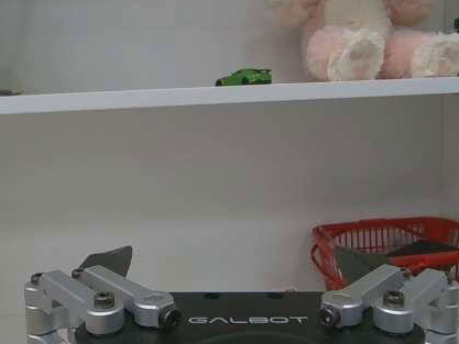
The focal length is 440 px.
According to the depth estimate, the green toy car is 21 in from the camera.
